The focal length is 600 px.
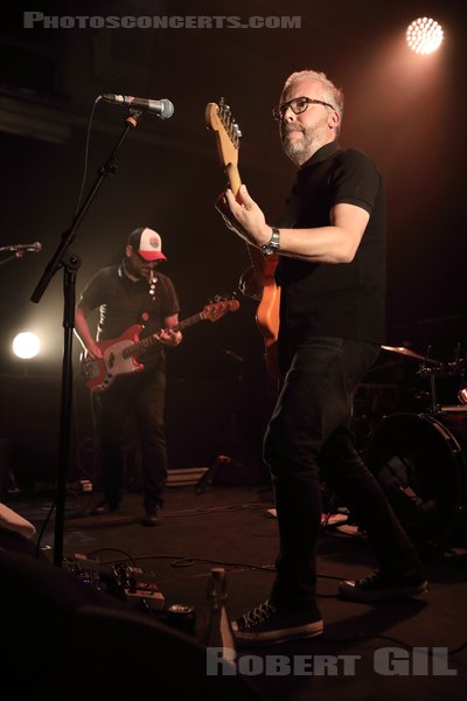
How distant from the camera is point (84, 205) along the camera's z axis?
269 cm

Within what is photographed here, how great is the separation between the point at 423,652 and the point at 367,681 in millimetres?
317

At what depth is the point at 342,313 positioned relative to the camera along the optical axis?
91.4 inches

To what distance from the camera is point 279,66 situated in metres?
7.72

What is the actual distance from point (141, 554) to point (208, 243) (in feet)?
17.0

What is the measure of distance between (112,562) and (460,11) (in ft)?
18.6

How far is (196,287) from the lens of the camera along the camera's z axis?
8023 millimetres

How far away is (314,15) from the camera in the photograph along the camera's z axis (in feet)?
20.9

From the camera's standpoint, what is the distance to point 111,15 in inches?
258

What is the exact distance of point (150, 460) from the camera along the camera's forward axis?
15.2 feet

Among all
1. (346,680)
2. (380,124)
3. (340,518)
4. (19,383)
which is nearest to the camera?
(346,680)

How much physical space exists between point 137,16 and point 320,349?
5.85 metres

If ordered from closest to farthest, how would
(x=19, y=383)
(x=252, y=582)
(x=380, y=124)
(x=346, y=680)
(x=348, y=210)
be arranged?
(x=346, y=680)
(x=348, y=210)
(x=252, y=582)
(x=19, y=383)
(x=380, y=124)

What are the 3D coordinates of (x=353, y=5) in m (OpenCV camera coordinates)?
(1.21, -3.48, 6.09)

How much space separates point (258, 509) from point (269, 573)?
215 centimetres

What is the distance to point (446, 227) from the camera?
729 cm

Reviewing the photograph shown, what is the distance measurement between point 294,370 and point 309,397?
132 mm

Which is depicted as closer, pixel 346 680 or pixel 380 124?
pixel 346 680

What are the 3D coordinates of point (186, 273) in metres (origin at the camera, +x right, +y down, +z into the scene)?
(-0.62, -1.00, 7.94)

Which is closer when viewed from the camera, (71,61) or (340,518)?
(340,518)

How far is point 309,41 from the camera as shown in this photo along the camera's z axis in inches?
283

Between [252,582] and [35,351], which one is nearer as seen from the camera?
[252,582]

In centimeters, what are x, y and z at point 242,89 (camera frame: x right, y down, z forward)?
(11, -333, 771)
